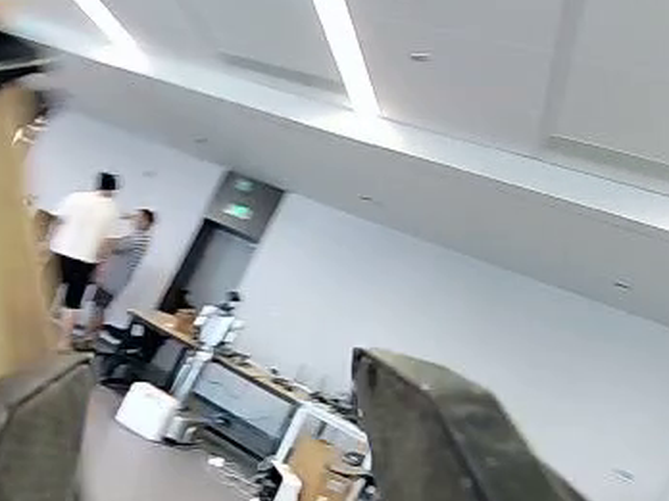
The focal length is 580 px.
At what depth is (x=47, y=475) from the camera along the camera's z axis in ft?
0.23

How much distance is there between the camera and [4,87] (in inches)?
5.05

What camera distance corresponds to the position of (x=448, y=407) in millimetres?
72

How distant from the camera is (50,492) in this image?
0.07 meters

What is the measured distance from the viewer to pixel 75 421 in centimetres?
8.2

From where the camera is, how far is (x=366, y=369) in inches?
3.85
